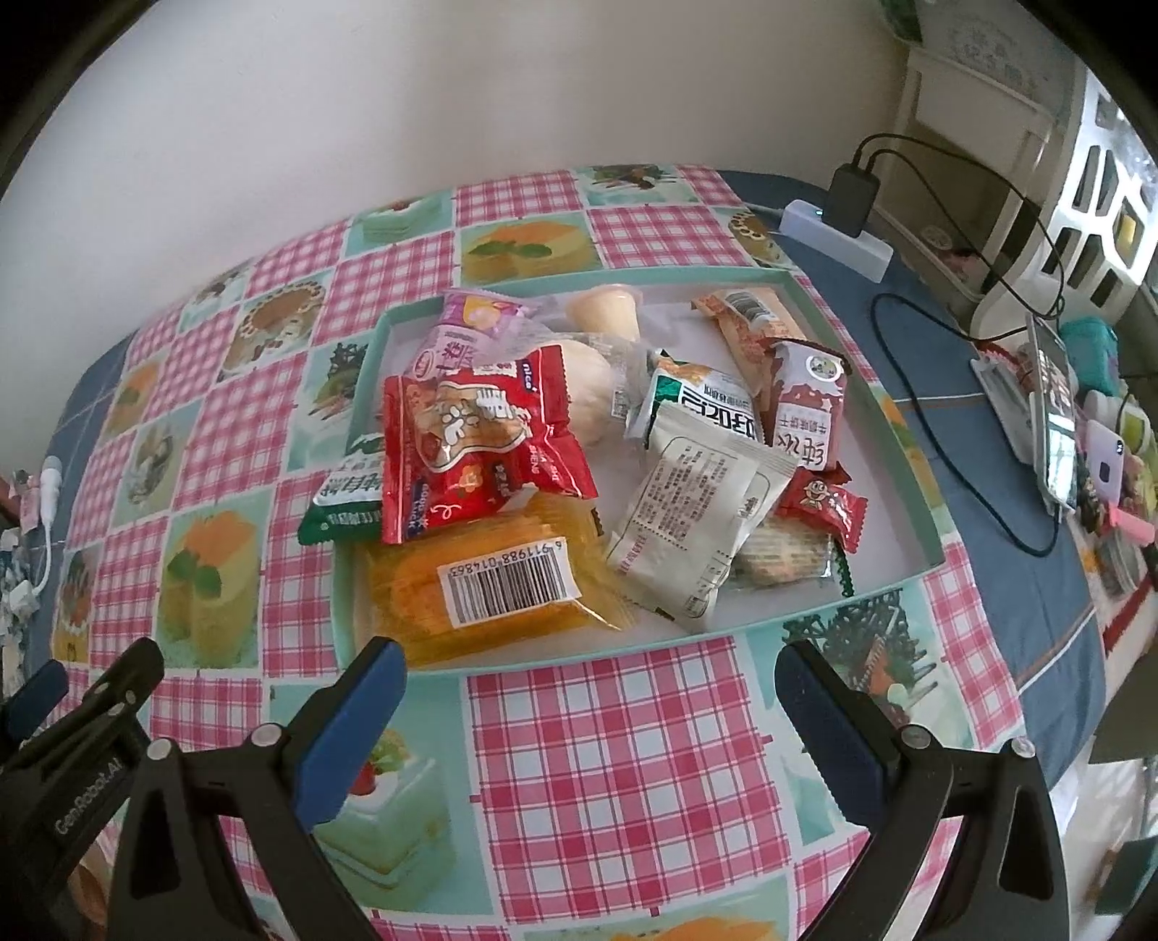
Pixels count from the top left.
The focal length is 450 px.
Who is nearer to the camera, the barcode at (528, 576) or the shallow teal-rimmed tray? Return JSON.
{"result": "barcode"}

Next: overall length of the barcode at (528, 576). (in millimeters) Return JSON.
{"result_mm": 49}

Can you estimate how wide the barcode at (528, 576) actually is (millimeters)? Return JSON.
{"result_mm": 23}

